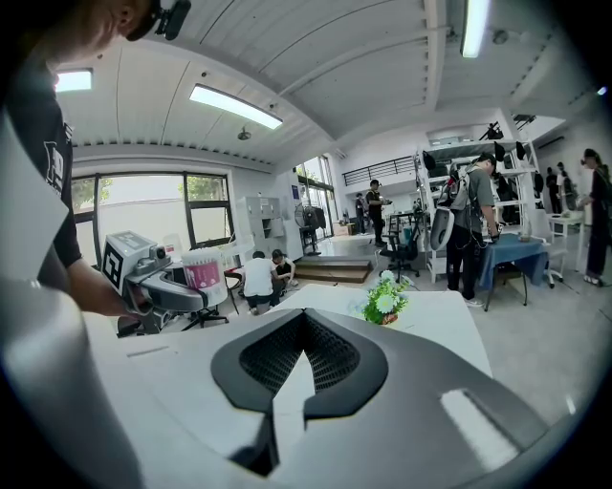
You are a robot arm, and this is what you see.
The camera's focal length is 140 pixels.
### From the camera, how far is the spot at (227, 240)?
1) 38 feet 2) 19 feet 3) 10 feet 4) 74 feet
3) 10 feet

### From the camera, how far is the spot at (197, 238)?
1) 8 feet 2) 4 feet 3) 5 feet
1) 8 feet

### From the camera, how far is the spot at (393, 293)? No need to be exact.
1 foot.

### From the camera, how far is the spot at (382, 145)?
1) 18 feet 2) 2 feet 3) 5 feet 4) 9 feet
1) 18 feet

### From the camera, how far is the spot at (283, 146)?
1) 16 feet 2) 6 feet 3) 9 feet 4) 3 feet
3) 9 feet

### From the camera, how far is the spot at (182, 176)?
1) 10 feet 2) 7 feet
2) 7 feet

